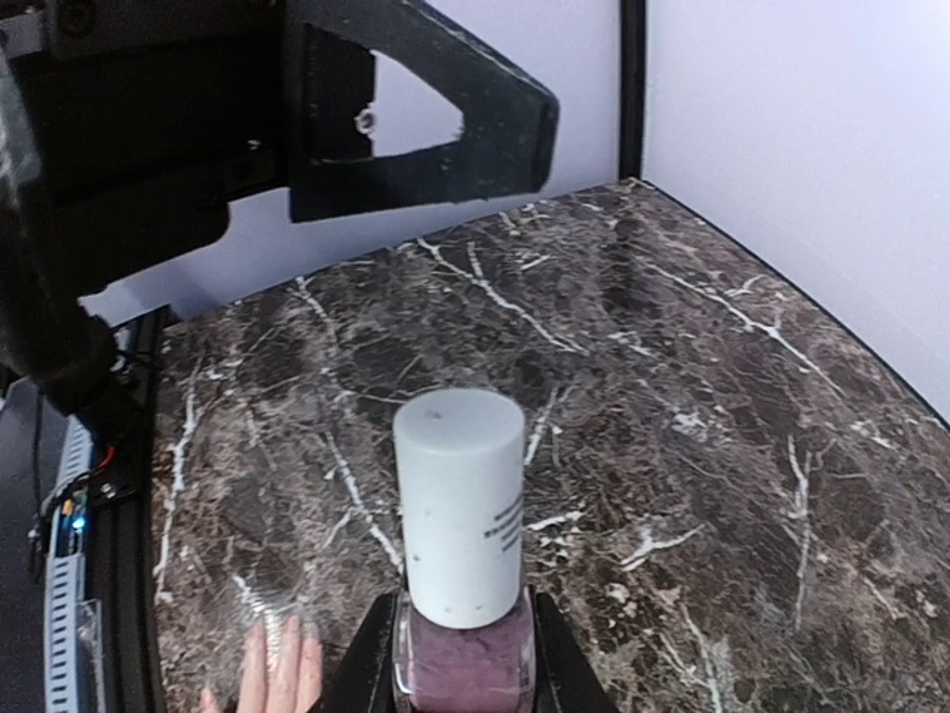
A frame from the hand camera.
The real-world width of the white cap is close to 1.4cm.
In the real scene, the polish bottle at (463,637) and the white cap at (460,437) are separated by 3.1cm, point to point.
The white cap sits 5.6cm from the camera.
